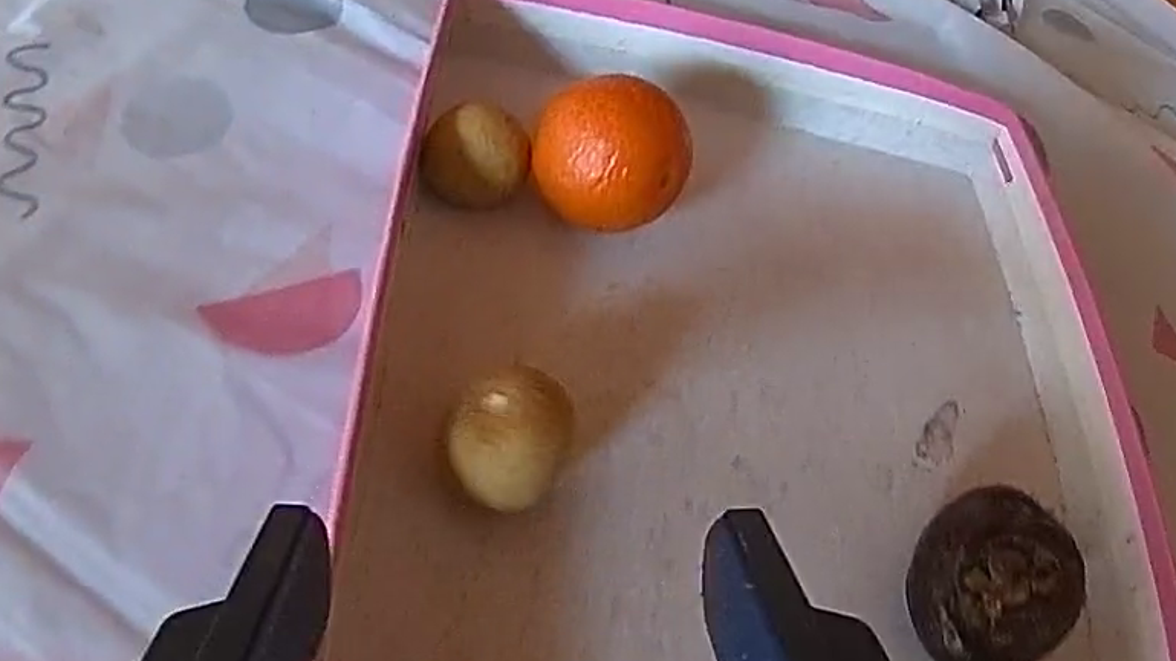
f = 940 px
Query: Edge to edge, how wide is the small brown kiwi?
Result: 1.0 in
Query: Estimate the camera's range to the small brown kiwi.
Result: 8.6 in
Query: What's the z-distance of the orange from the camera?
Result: 8.4 in
